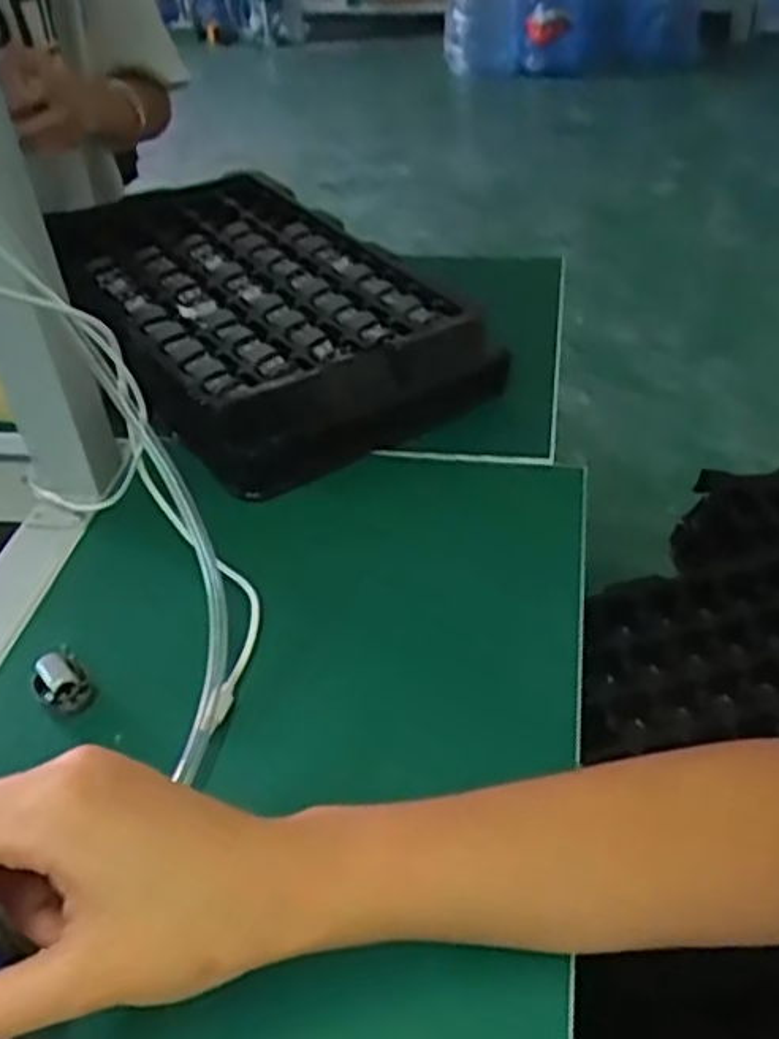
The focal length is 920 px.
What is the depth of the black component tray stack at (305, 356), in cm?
70.3
